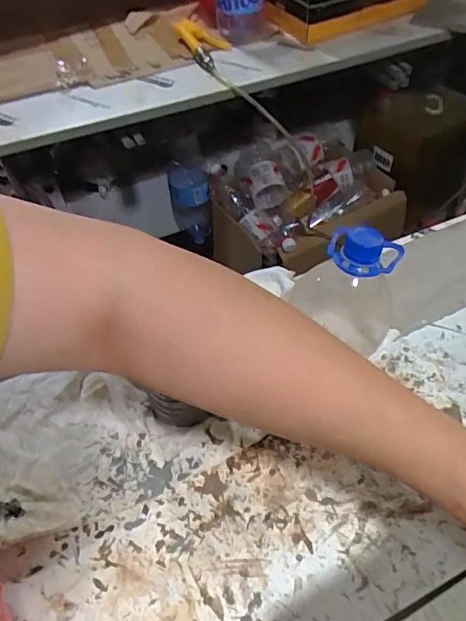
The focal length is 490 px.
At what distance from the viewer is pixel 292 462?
16.41 inches

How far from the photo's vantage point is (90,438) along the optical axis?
442 millimetres

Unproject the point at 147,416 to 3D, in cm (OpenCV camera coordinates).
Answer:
(-7.9, 9.9, 45.0)

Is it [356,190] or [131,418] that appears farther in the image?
[356,190]

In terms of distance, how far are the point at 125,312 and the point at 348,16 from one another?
1070mm

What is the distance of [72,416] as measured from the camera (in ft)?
1.48

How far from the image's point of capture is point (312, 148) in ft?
4.95

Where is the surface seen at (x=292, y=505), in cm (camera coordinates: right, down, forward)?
(4.8, 15.9, 39.2)

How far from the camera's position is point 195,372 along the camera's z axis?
0.767 feet

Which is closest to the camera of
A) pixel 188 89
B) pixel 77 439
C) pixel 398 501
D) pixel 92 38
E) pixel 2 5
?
pixel 398 501

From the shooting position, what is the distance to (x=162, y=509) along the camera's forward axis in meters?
0.39

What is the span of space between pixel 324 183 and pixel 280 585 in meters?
1.14

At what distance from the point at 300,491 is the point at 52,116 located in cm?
87.6

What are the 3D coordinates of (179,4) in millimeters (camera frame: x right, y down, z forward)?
(-140, -797, 1344)

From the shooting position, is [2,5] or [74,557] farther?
[2,5]

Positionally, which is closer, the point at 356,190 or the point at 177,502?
the point at 177,502

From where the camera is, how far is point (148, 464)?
41.3 cm

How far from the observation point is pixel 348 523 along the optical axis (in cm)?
38.2

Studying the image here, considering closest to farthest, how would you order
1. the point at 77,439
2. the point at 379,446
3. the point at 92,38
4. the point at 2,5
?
the point at 379,446
the point at 77,439
the point at 92,38
the point at 2,5

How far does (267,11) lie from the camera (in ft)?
3.69

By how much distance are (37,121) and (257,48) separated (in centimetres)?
47.3

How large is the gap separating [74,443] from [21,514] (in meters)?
0.07

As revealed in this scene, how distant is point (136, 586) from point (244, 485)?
0.11 meters
